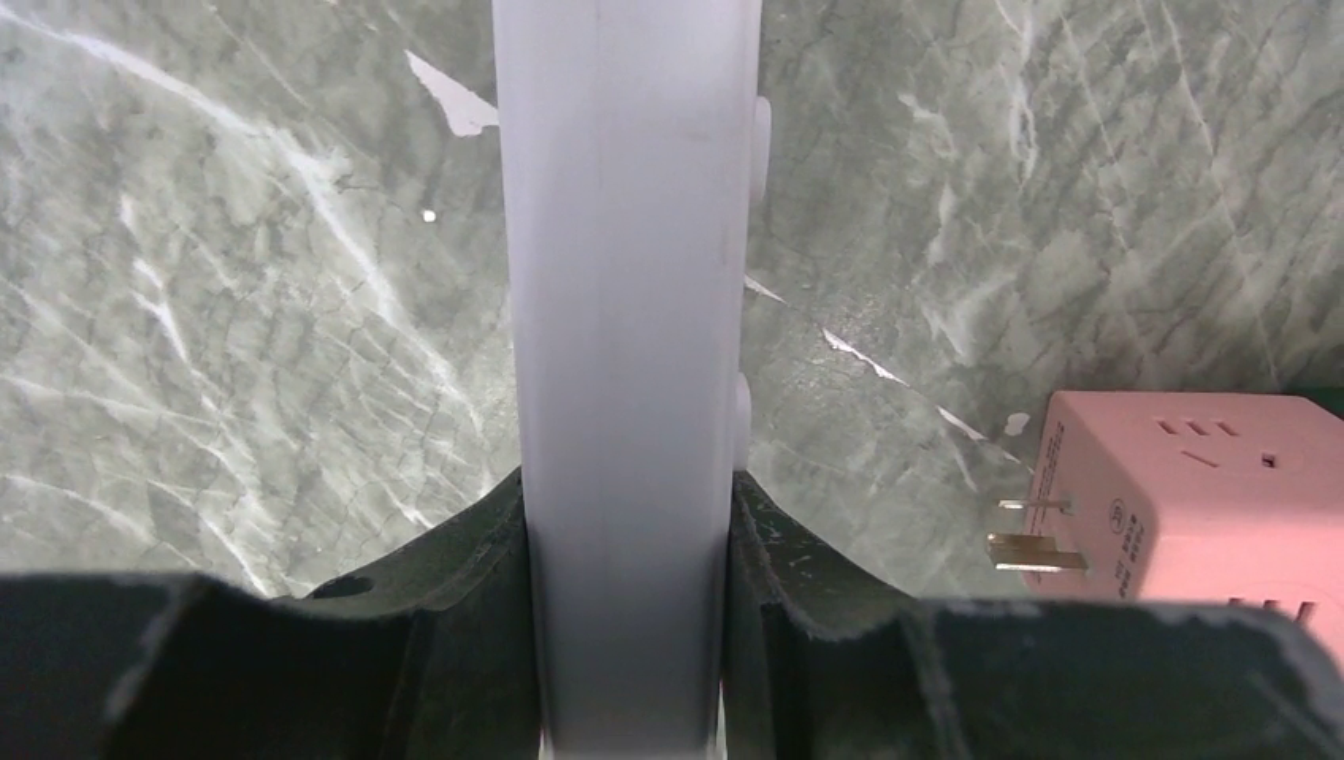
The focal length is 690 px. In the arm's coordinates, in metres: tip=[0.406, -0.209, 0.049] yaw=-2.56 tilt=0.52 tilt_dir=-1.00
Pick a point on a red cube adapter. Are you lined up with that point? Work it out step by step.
Red cube adapter: at (1183, 507)
Going straight down, the gripper lands at: (642, 464)
Gap right in the picture ≈ 0.104 m
Gap up in the picture ≈ 0.002 m
Picture right, in the arm's axes = (cos(yaw), sin(yaw)) = (cos(-2.56), sin(-2.56)) = (-0.836, -0.549)
Picture up, in the arm's axes = (-sin(yaw), cos(yaw)) = (0.549, -0.836)
Move = gap right · picture right + gap up · picture up = 0.104 · (-0.836, -0.549) + 0.002 · (0.549, -0.836) = (-0.086, -0.059) m
Goal = tip + move = (0.406, -0.209) + (-0.086, -0.059) = (0.320, -0.268) m
Length of the move = √((-0.086)² + (-0.059)²) = 0.104 m
Lined up (within 0.02 m)? 0.104 ≥ 0.02, so no
